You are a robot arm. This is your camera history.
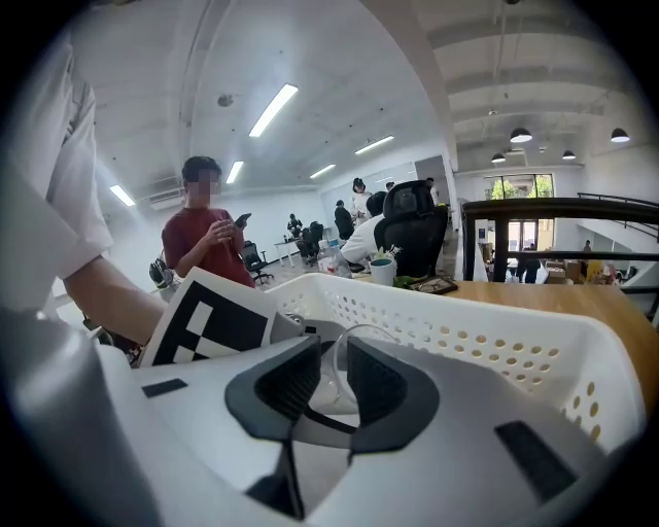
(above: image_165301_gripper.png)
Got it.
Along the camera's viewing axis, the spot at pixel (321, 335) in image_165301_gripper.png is 0.14 meters out.
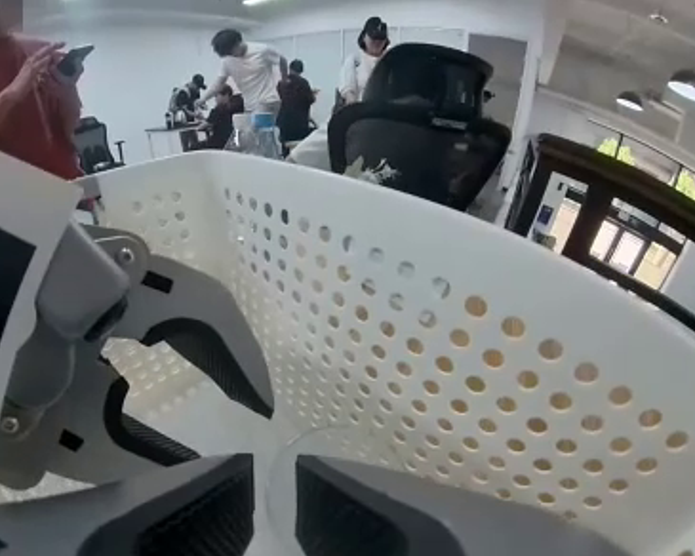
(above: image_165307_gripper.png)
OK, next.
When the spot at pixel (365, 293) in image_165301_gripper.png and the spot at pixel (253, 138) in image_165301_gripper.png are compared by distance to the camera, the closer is the spot at pixel (365, 293) in image_165301_gripper.png.
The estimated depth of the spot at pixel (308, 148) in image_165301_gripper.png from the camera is 4.09 meters.
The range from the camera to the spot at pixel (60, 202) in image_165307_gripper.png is 0.05 meters.
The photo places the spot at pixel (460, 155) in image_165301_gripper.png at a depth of 3.66 meters.
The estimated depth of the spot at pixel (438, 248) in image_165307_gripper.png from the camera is 0.12 meters.
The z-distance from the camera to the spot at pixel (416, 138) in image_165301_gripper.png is 3.46 meters.
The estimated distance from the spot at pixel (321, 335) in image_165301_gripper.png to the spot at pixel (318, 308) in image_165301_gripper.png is 0.11 meters.
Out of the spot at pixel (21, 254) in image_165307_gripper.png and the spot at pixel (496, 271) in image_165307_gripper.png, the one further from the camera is the spot at pixel (496, 271) in image_165307_gripper.png.
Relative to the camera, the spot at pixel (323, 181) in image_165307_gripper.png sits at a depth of 0.14 meters.
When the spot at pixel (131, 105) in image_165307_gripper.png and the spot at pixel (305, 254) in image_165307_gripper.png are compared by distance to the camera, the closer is the spot at pixel (305, 254) in image_165307_gripper.png.
